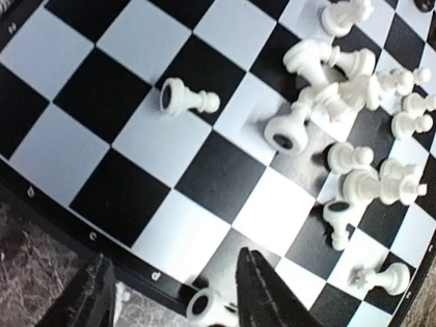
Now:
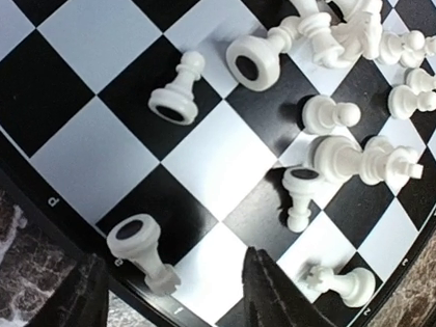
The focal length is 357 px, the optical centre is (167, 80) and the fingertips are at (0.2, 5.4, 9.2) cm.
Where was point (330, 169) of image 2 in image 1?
[357, 196]
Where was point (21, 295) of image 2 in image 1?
out of view
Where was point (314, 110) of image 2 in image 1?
[336, 156]
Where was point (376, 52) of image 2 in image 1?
[376, 102]
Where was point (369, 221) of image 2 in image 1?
[394, 225]
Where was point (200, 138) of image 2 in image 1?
[256, 200]
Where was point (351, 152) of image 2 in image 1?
[370, 181]
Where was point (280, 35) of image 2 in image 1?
[302, 108]
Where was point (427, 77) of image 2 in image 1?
[419, 100]
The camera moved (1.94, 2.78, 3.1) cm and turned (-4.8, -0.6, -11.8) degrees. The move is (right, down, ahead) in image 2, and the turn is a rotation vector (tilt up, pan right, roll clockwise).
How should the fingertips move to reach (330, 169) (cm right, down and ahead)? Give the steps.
Same point in image 1: (357, 196)
Lens distortion: too large to triangulate
Depth by eye ≈ 12.2 cm
Right of the camera ≈ 6.1 cm
Down from the camera ≈ 3.4 cm
From the fingertips = (right, down, depth) - fingertips = (6.1, 3.4, 12.2) - (0.2, 5.4, 9.2) = (5.9, -2.0, 3.0) cm
Between the fingers? no
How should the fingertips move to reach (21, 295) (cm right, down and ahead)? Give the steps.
Same point in image 1: out of view, so can't triangulate
Depth by eye ≈ 12.0 cm
Right of the camera ≈ -6.0 cm
Down from the camera ≈ 8.8 cm
From the fingertips = (right, down, depth) - fingertips = (-6.0, 8.8, 12.0) - (0.2, 5.4, 9.2) = (-6.2, 3.4, 2.8) cm
Between the fingers? no
